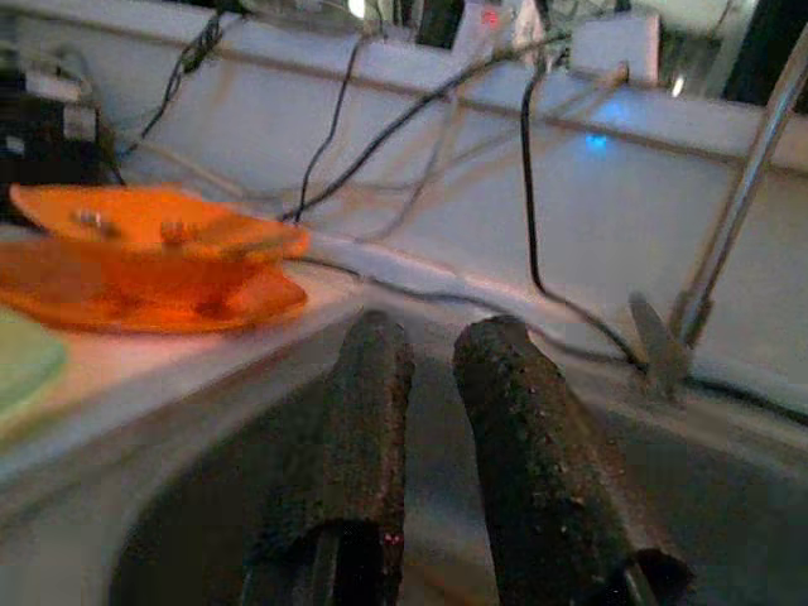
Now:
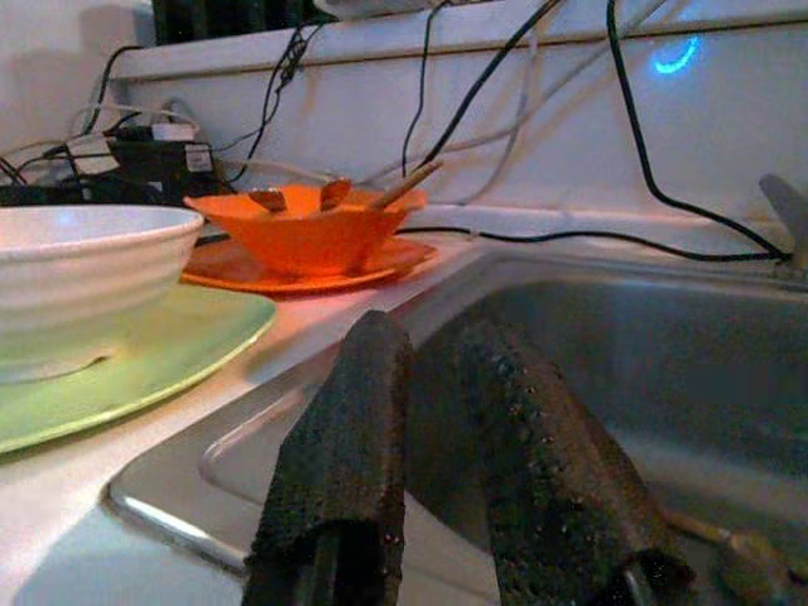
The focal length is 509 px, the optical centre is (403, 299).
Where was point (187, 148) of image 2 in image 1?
[67, 109]
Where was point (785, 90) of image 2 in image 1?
[671, 212]
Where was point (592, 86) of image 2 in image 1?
[501, 160]
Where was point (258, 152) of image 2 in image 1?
[154, 132]
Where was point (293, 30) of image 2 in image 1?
[213, 12]
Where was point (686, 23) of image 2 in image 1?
[596, 126]
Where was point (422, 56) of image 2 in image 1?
[343, 82]
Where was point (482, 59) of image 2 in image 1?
[404, 102]
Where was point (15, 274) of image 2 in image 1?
out of view
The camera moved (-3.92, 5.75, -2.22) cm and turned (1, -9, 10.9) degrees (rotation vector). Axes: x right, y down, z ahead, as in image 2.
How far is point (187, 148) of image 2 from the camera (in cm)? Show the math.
Match in image 1: (67, 109)
Lens distortion: small
Corrected for the turn = (67, 109) rotated by (-1, 9, -10.9) degrees = (147, 189)
Shift in y = 189 - 148 = 41 px
Pixels from centre = 189 - 299 = -110 px
Depth = (focal length · move down - pixels from centre · move ahead) / shift = (509 · 5.75 - (-110) · (-2.22)) / 41 = (2926.75 - 244.2) / 41 = 2682.55 / 41 = 65.4 cm
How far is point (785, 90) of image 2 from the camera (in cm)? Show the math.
Match in image 1: (671, 212)
Lens distortion: small
Corrected for the turn = (671, 212) rotated by (-1, 9, -10.9) degrees = (758, 151)
Shift in y = 151 - 90 = 61 px
Pixels from centre = 151 - 299 = -148 px
Depth = (focal length · move down - pixels from centre · move ahead) / shift = (509 · 5.75 - (-148) · (-2.22)) / 61 = (2926.75 - 328.56) / 61 = 2598.19 / 61 = 42.6 cm
